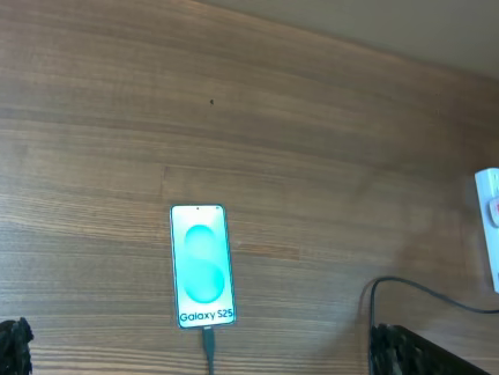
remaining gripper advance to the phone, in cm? 32.2 centimetres.
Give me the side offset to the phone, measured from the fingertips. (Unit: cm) Left 0.9 centimetres.
